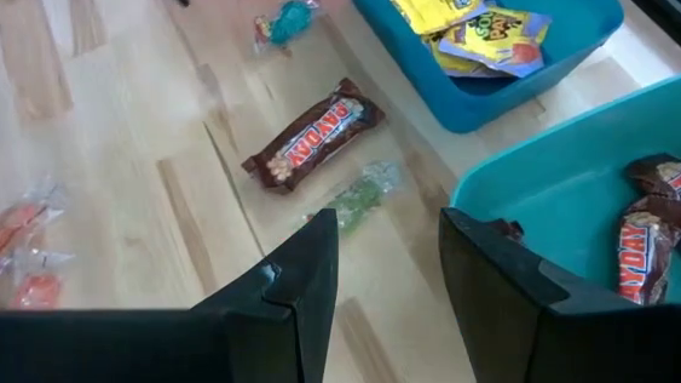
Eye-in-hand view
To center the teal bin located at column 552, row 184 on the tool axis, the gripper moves 12 centimetres right and 5 centimetres down.
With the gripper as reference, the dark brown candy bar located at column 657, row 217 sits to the right.
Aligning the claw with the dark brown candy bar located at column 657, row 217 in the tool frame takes 17 centimetres right and 6 centimetres down.
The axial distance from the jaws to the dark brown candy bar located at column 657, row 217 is 11 centimetres.
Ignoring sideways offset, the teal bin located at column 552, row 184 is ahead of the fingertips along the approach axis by 15 centimetres.
